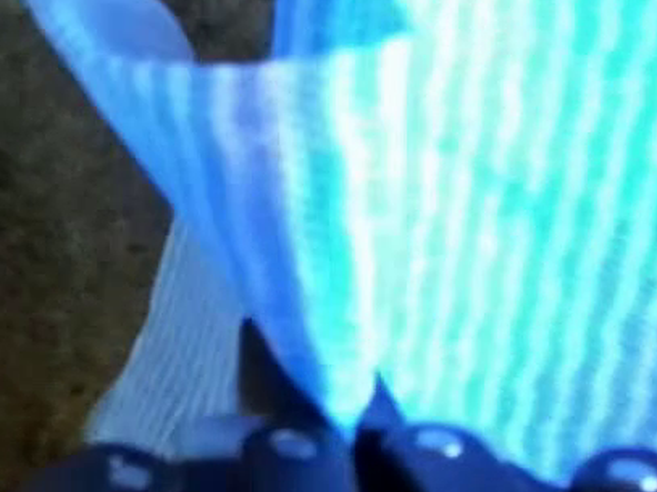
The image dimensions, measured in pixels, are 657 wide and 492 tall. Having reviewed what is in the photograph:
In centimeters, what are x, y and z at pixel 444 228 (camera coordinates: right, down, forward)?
(1.5, -0.2, 16.5)

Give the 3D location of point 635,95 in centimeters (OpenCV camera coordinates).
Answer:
(3.8, -1.9, 16.6)

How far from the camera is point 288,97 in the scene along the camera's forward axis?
0.14 metres

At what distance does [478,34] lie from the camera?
6.25 inches

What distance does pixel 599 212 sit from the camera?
0.17m

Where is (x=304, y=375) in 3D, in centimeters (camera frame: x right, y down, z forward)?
(-0.3, 1.6, 14.5)

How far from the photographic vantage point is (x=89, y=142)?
0.940ft

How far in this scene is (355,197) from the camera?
0.457ft

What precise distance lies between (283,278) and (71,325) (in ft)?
0.58

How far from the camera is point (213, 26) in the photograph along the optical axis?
28.3 centimetres

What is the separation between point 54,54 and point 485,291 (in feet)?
0.47

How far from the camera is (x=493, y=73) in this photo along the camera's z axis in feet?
0.53

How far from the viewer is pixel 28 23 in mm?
268

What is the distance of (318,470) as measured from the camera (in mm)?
125
